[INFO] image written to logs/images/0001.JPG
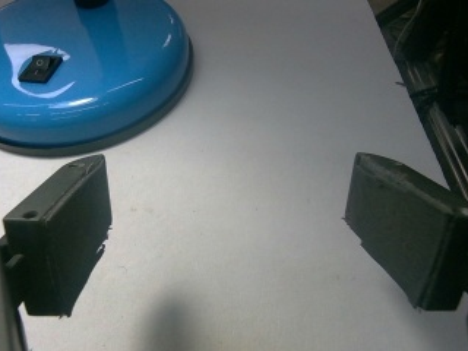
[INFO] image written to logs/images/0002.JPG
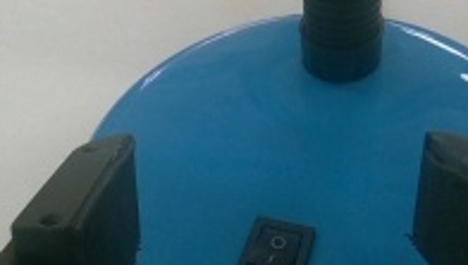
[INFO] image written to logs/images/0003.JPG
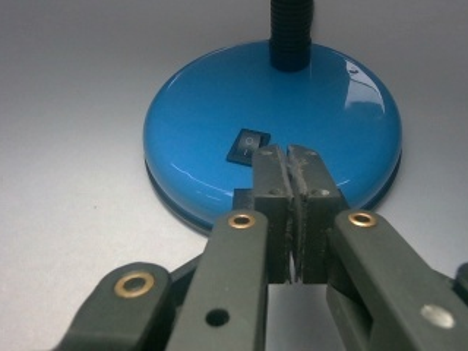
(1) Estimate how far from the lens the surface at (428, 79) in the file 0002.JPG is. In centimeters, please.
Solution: 15.6 cm
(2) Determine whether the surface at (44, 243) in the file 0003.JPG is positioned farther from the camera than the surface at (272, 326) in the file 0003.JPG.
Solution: Yes
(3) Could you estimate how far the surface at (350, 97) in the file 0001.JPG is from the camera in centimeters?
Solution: 19.0 cm
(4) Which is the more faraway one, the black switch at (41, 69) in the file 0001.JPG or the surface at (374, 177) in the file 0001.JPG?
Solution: The black switch at (41, 69) in the file 0001.JPG
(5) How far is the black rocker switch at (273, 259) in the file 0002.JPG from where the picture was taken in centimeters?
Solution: 11.7 cm
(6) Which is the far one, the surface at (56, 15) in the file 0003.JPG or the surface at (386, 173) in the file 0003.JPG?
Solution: The surface at (56, 15) in the file 0003.JPG
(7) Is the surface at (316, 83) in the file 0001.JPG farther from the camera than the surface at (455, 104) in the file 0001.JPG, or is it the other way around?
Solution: The surface at (455, 104) in the file 0001.JPG
